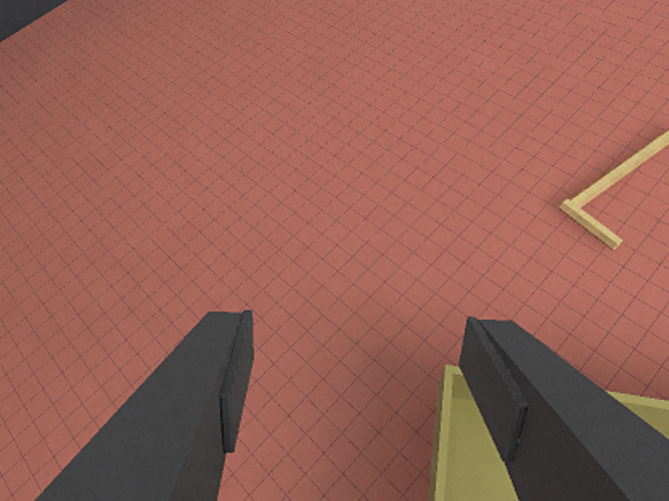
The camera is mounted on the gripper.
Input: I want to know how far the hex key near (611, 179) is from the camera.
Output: 9.4 in
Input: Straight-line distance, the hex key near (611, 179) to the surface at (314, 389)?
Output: 7.1 in
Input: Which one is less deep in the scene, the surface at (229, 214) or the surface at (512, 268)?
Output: The surface at (512, 268)
